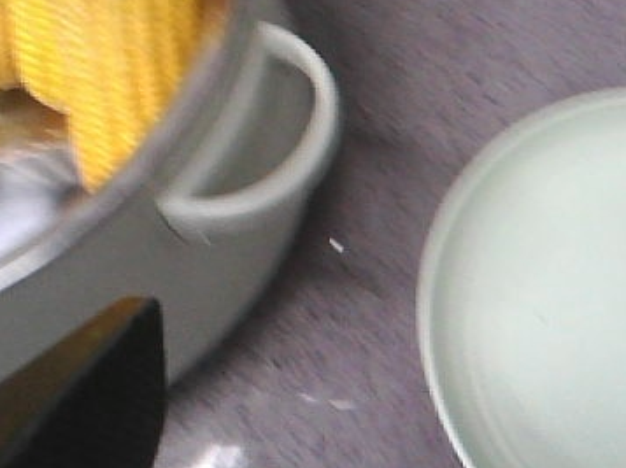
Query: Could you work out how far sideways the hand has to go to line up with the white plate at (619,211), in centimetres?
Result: right: 8 cm
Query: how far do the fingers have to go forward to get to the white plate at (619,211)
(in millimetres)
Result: about 230 mm
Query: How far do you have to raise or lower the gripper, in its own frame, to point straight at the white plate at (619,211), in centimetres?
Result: down: 9 cm
